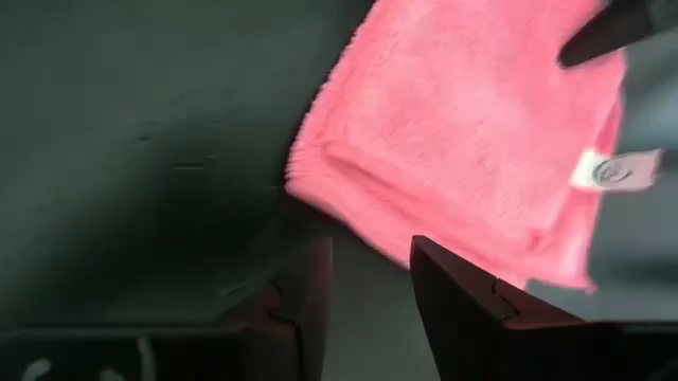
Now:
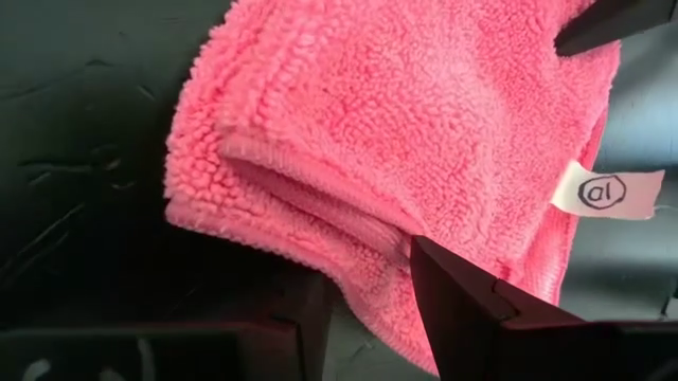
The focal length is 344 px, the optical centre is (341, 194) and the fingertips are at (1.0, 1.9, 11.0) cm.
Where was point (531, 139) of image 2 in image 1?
[547, 134]
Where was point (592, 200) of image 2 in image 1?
[606, 177]
